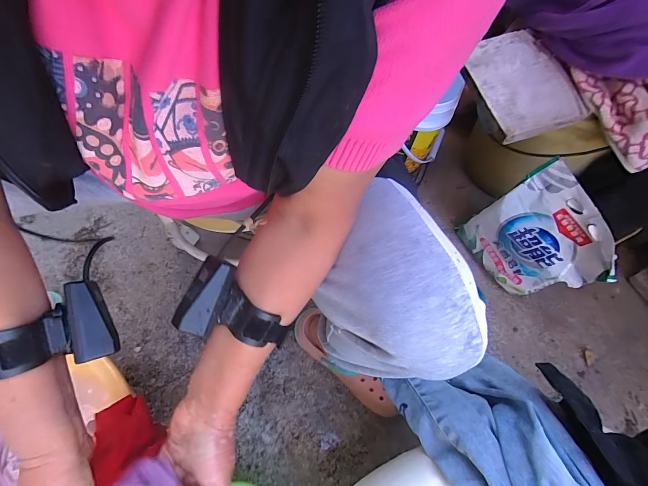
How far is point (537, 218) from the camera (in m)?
0.622
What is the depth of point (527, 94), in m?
0.558
